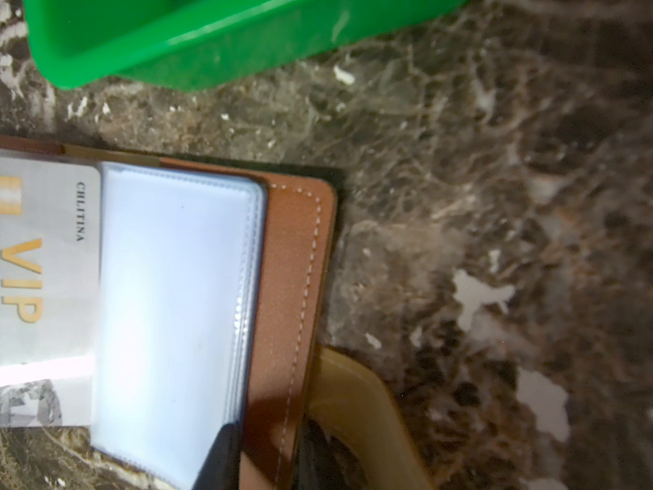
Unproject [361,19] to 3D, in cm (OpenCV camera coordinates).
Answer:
(0.6, -4.3, 7.1)

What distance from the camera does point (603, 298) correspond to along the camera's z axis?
77 millimetres

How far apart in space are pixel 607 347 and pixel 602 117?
0.04 metres

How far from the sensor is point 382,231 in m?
0.09

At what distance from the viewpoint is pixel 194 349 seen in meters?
0.09

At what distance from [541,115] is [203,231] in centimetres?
8.1

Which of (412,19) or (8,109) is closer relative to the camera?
(412,19)

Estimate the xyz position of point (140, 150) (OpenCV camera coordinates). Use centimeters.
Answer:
(-6.3, -3.0, 10.3)

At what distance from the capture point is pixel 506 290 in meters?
0.08

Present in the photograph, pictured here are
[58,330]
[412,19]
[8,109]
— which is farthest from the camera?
[8,109]

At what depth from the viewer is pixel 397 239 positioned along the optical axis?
8.5 cm

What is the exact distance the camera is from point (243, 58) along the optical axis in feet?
0.25

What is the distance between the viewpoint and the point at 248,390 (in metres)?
0.09

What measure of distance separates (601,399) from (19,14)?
0.22 meters

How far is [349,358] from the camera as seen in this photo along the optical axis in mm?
90

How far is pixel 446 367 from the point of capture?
0.278 feet

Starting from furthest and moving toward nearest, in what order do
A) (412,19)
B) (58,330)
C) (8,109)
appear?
(8,109), (58,330), (412,19)

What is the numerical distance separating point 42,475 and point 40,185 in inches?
5.48

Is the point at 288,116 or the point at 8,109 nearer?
the point at 288,116

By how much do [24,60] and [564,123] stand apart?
180mm

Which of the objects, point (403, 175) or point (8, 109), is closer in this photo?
point (403, 175)

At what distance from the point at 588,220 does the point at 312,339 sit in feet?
0.21

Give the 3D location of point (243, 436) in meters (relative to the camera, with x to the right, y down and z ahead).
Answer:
(-0.025, 0.053, 0.093)
